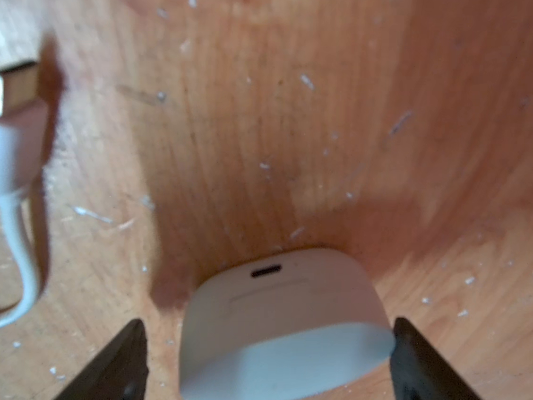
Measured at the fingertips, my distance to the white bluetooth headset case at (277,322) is 0.023 metres.
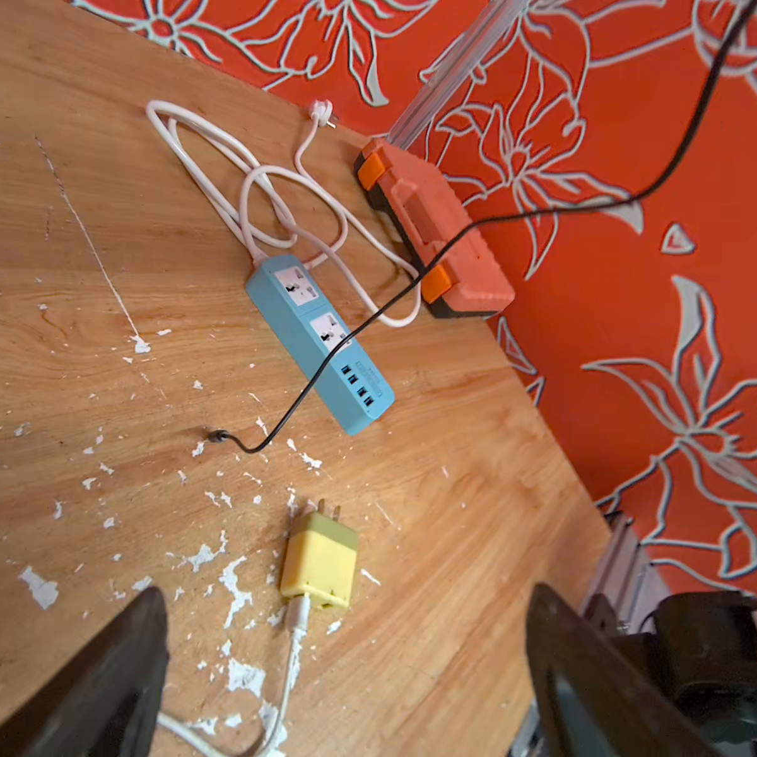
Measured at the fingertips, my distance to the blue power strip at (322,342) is 0.268 metres.
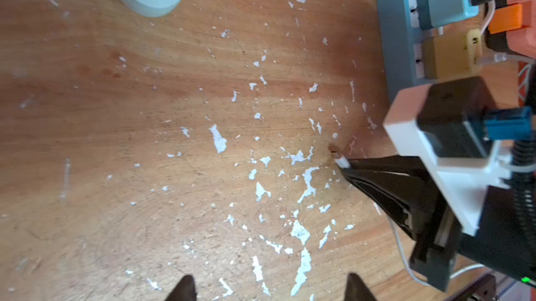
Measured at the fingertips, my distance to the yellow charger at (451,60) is 0.280 metres.
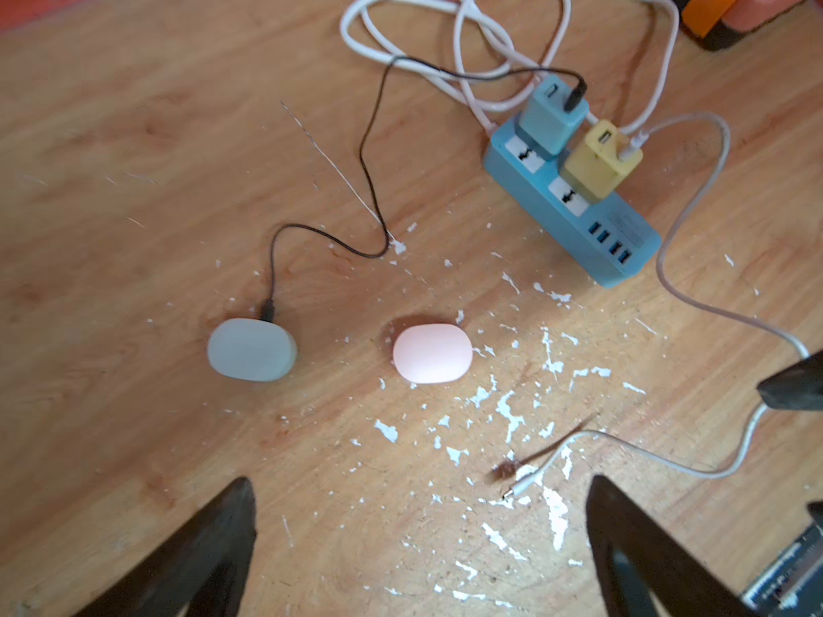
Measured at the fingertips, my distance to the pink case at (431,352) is 0.160 metres.
